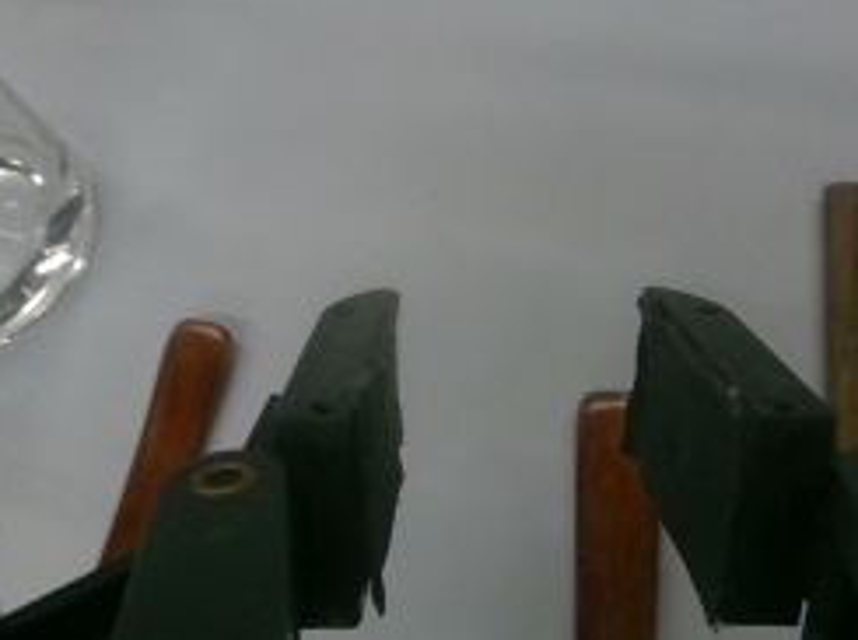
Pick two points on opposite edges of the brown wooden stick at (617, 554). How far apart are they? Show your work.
Physical size ~ 1.4 cm
Endpoints: (579, 554), (656, 554)
Size in the image = 656 - 579 = 77 px
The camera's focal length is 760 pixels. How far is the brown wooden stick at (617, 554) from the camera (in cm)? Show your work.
Depth = focal length * physical size / size in the image = 760 * 1.4 / 77 = 13.8 cm
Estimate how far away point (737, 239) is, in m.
0.161
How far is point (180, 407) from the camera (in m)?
0.166
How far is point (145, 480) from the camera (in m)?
0.161
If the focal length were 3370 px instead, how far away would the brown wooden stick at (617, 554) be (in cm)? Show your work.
Depth = focal length * physical size / size in the image = 3370 * 1.4 / 77 = 61.3 cm
